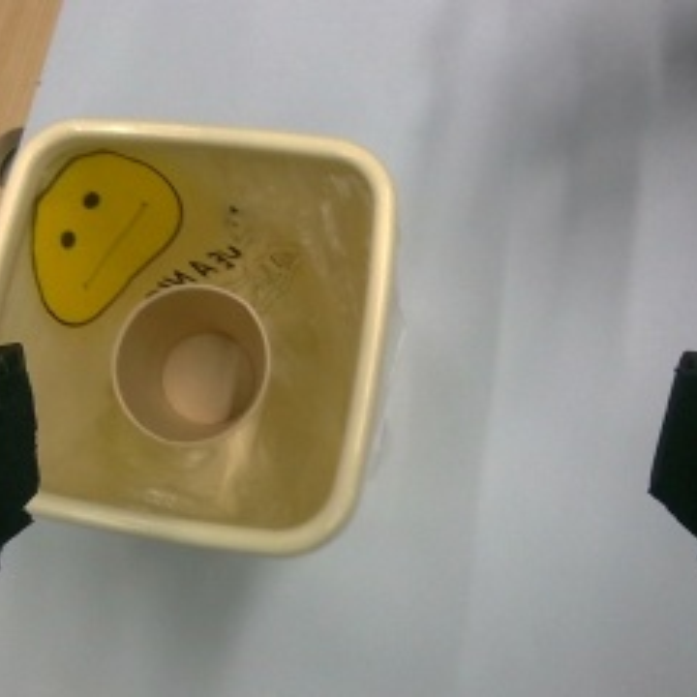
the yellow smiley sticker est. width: 7 cm.
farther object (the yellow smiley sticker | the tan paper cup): The tan paper cup.
